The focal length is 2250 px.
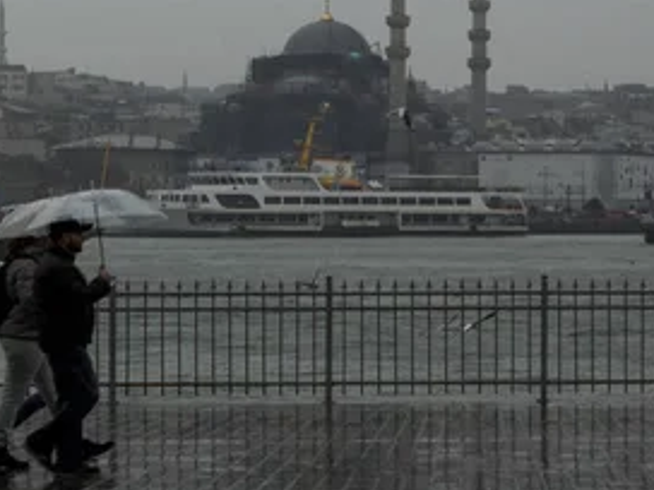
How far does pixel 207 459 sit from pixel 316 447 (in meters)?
0.96

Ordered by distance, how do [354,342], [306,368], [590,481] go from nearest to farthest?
1. [590,481]
2. [306,368]
3. [354,342]

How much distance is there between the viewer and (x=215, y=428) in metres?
16.1

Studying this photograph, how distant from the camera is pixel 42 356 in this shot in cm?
1337

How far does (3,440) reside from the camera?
13.2 meters

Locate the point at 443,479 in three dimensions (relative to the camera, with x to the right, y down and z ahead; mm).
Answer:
(661, 1330, 12768)

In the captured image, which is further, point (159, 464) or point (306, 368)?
point (306, 368)

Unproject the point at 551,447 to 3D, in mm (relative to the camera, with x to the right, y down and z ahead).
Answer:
(1455, 1315, 14574)

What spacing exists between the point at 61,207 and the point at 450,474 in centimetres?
347

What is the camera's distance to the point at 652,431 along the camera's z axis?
1576cm

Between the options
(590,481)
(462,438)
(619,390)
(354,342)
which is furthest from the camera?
(354,342)

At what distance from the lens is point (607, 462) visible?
44.8ft

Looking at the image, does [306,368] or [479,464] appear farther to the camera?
[306,368]

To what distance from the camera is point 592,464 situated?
13.5 m

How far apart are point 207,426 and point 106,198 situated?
1823 mm

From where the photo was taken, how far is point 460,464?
533 inches

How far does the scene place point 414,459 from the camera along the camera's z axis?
13815 millimetres

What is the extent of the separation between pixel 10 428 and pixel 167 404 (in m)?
4.87

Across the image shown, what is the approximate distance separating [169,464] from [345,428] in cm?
260

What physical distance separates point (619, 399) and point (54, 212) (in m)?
6.08

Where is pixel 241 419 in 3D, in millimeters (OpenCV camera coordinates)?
(-639, 1305, 16851)

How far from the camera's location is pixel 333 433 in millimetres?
15603
